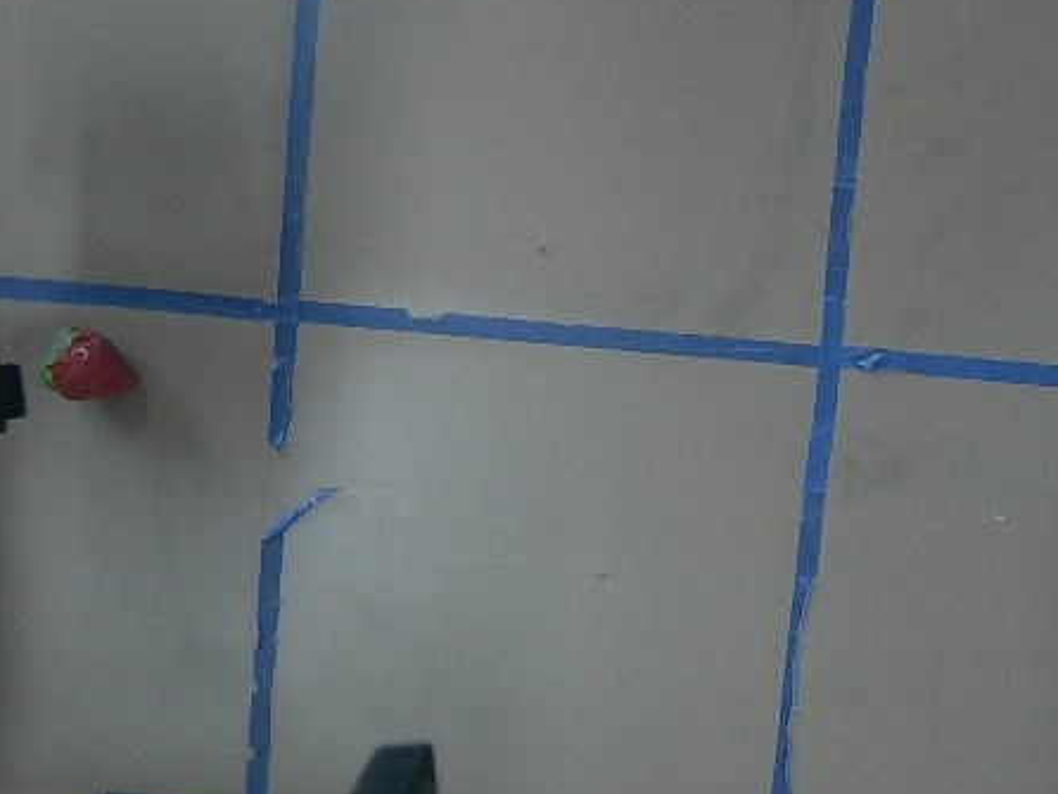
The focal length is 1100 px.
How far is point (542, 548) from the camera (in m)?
0.500
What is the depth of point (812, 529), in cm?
49.9
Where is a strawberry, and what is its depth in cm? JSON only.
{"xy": [86, 366], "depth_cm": 46.7}
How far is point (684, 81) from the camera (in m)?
0.482
